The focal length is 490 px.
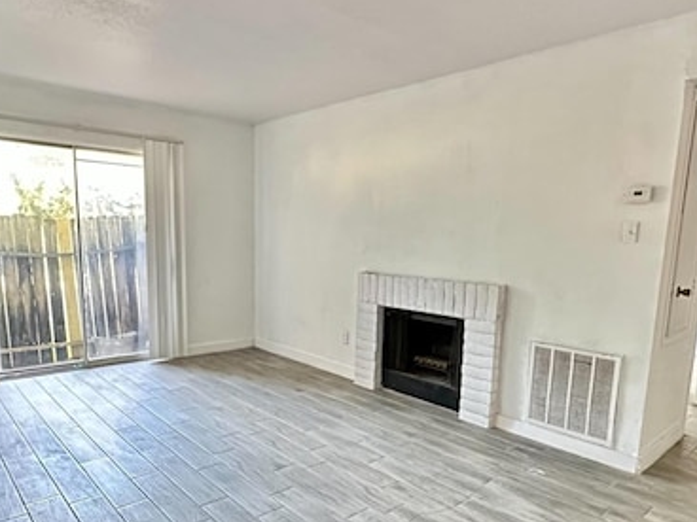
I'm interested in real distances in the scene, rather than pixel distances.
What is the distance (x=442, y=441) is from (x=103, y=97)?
13.0 feet

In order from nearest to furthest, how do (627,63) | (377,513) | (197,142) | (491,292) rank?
1. (377,513)
2. (627,63)
3. (491,292)
4. (197,142)

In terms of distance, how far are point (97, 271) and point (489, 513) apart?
408 centimetres

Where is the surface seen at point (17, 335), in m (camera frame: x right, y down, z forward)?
(-3.01, 0.69, 4.36)

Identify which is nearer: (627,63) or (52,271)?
(627,63)

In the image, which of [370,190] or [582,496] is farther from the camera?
[370,190]

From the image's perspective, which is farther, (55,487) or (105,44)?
(105,44)

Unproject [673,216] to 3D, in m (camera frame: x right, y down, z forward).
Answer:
(1.72, -0.22, 2.70)

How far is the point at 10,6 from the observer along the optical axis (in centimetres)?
258

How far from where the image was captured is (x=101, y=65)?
350cm

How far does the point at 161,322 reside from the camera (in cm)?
483

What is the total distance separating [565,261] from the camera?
3.06m

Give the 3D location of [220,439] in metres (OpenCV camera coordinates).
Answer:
(-0.81, 1.14, 3.01)

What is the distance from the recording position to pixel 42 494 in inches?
91.2

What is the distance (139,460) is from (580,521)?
2.33 meters

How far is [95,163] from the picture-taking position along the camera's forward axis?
463cm

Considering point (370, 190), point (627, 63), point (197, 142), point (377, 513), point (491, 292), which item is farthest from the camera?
point (197, 142)

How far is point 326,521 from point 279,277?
328 centimetres

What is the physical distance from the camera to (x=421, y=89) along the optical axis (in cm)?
383

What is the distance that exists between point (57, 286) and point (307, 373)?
247 centimetres

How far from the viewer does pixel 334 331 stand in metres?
4.62

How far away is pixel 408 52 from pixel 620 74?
1.21 m

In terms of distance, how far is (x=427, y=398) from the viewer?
3.82 m
